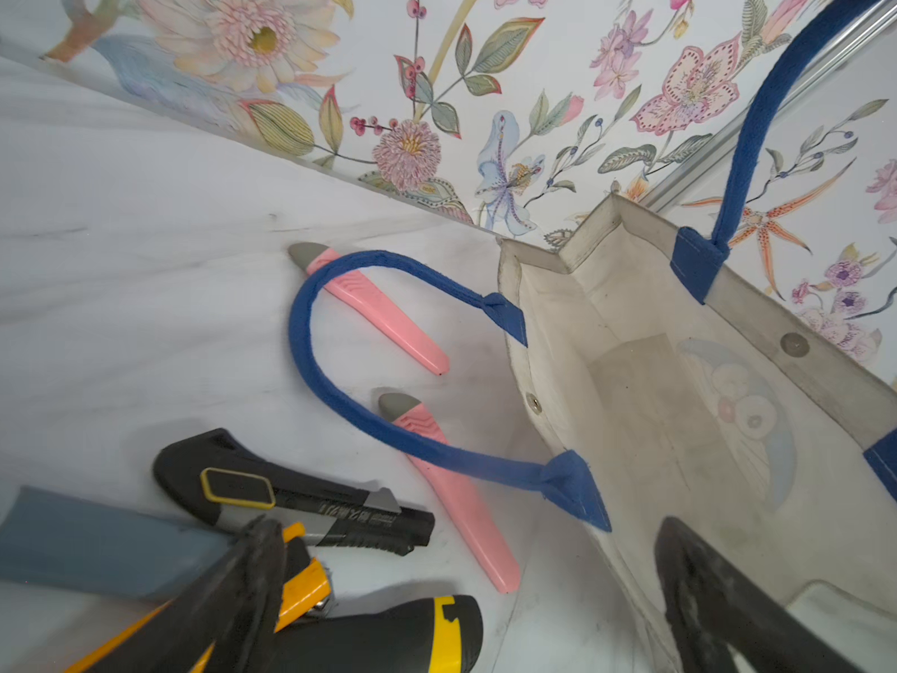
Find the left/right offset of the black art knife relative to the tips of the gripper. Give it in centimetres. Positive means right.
-9.1
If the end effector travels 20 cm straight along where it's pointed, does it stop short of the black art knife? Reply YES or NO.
NO.
